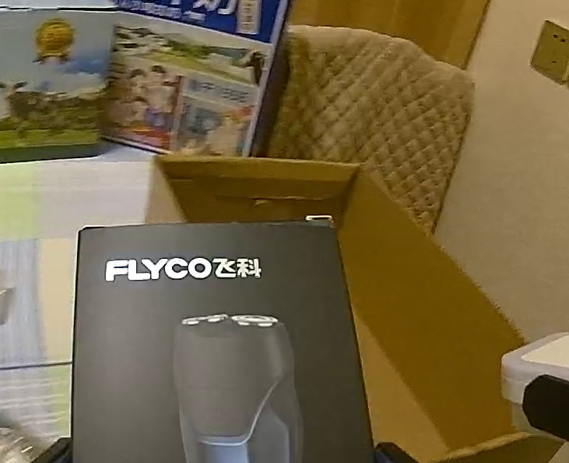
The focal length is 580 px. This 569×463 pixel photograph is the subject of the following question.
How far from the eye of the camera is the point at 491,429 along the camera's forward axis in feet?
1.359

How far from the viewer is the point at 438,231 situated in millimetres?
1136

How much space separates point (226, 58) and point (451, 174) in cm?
55.8

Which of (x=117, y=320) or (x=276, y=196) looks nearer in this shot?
(x=117, y=320)

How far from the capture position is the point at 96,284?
0.472ft

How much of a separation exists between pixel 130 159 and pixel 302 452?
0.672 metres

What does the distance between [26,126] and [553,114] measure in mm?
795

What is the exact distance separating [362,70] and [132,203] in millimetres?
442

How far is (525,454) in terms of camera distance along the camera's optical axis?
1.075ft

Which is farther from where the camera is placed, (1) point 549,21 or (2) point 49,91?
(1) point 549,21

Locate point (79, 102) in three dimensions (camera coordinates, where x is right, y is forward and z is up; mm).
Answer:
(-246, 670, 163)

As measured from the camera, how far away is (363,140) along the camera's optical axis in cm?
95.4

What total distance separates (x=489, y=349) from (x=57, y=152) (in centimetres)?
55.1

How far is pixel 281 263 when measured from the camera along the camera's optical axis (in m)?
0.155

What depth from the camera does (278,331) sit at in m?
0.141

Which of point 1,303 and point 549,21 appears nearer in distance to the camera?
point 1,303

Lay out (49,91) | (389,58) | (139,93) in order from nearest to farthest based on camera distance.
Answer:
(49,91), (139,93), (389,58)

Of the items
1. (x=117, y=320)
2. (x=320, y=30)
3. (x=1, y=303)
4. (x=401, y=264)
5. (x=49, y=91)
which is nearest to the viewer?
(x=117, y=320)

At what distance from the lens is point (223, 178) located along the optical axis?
523 mm

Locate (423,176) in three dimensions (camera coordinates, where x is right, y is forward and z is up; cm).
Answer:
(25.7, 105.7, 10.5)

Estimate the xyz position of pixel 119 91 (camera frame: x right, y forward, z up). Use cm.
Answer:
(-21.3, 73.5, 18.9)

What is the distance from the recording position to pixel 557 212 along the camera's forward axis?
35.09 inches

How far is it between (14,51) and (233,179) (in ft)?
1.015
